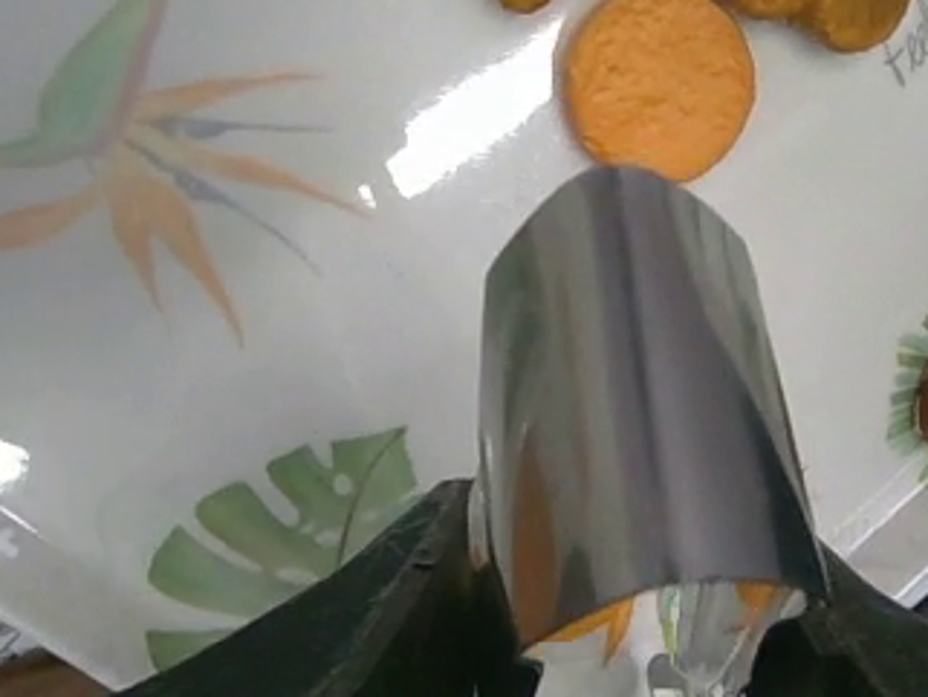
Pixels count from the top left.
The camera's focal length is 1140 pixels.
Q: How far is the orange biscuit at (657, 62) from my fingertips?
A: Roughly 12.0 cm.
